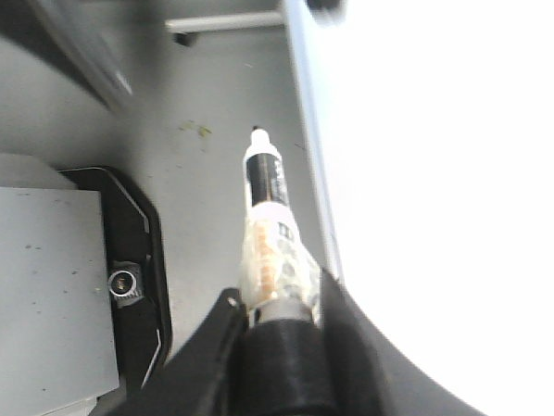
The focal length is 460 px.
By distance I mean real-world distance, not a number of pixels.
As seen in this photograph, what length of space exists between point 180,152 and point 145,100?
0.15 meters

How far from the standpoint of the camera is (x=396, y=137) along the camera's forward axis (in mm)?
392

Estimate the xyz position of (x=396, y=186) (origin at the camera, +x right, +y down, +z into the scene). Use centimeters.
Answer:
(10.4, -1.9, 39.5)

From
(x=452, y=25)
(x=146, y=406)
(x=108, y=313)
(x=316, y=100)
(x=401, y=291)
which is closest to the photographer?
(x=146, y=406)

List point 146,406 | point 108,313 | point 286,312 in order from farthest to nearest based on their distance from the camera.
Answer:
point 108,313
point 286,312
point 146,406

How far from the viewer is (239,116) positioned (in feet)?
3.77

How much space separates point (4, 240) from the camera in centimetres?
61.2

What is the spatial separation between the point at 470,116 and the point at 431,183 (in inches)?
2.36

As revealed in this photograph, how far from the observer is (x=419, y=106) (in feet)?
1.23

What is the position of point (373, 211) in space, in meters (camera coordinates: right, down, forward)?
(0.089, 0.003, 0.417)

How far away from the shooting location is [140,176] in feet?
3.60

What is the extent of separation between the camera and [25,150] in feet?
3.48

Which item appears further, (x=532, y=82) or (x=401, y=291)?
(x=401, y=291)

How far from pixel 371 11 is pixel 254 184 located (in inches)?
12.54

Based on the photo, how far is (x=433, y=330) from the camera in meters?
0.38

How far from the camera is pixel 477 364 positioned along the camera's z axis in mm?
351

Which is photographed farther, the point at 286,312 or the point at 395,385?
the point at 286,312

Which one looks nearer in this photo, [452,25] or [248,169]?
[248,169]

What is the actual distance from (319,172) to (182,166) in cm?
70.6

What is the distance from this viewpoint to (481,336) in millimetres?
347

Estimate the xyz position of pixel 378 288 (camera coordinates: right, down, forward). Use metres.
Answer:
(0.093, 0.074, 0.420)

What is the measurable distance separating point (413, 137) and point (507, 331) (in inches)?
6.40

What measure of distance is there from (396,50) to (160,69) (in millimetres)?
872
